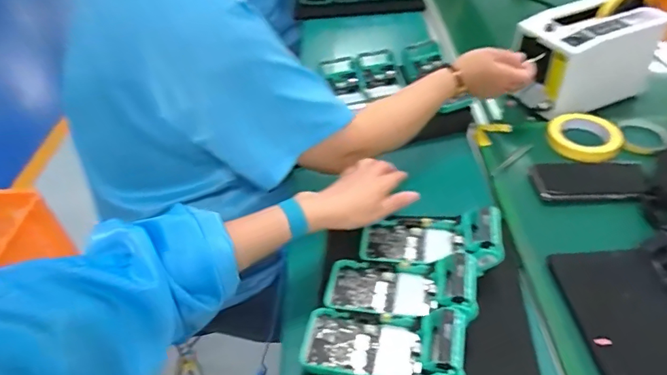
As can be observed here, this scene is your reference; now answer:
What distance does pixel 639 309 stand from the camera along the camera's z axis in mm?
524

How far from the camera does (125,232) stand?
1.462 feet

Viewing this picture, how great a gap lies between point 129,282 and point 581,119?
2.391 feet

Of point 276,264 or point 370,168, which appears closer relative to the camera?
point 370,168

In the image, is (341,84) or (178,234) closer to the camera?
(178,234)

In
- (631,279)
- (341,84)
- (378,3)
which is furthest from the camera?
(378,3)

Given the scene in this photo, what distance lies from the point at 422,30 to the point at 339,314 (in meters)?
0.985

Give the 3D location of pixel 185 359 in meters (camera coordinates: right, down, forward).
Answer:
(-0.398, 0.462, 1.271)

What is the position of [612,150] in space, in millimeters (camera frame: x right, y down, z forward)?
(435, -58, 739)

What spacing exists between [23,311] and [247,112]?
1.171 feet

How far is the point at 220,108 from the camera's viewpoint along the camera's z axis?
23.76 inches

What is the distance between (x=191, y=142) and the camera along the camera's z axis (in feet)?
1.979

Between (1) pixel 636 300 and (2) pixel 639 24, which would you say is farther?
(2) pixel 639 24

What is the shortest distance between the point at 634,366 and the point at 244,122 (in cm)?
51.4

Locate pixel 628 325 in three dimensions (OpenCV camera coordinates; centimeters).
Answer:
(32.0, 15.0, 51.4)

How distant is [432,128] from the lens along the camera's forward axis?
843mm

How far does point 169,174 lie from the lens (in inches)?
26.80

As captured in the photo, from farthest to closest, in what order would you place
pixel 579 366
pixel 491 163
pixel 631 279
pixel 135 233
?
pixel 491 163 > pixel 631 279 > pixel 579 366 > pixel 135 233

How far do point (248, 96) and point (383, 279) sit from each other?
28.7cm

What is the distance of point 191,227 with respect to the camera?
0.472 metres

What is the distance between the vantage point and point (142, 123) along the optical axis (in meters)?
0.604

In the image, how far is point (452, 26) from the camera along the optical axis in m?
1.669

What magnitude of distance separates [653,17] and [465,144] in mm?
382
